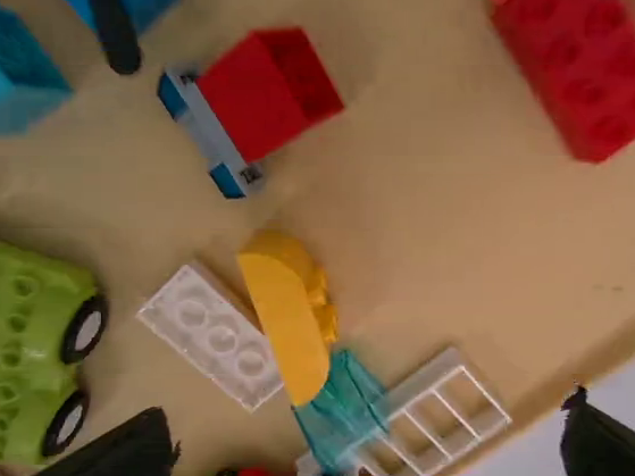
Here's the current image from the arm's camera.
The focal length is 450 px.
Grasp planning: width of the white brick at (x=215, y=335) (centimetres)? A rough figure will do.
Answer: around 3cm
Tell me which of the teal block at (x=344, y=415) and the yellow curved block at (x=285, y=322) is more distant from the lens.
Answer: the teal block
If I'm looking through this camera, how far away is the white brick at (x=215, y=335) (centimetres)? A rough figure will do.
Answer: around 18cm
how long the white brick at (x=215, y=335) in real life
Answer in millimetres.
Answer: around 64mm
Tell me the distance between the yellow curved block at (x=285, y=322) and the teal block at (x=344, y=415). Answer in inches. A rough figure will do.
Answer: around 2in
